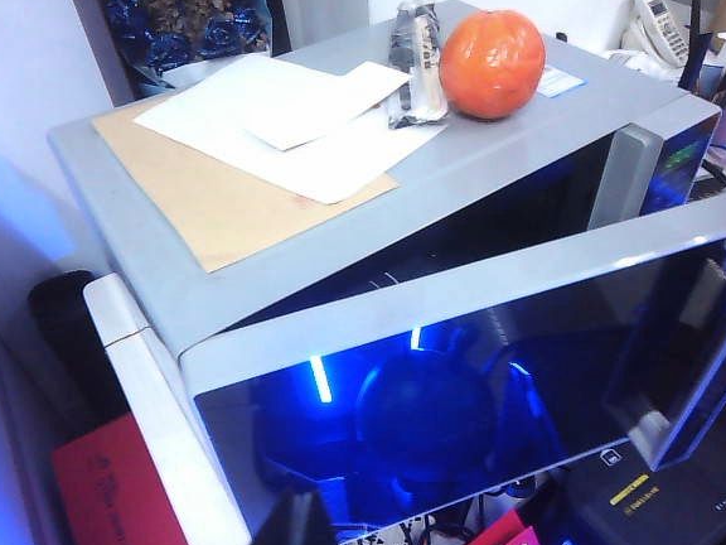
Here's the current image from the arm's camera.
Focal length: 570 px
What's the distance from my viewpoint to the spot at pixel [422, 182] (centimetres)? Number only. 39.4
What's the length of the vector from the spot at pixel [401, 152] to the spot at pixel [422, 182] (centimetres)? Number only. 3.8
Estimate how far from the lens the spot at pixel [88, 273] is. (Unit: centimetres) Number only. 91.8
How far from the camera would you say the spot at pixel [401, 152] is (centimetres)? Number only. 41.9
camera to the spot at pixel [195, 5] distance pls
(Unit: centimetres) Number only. 65.5
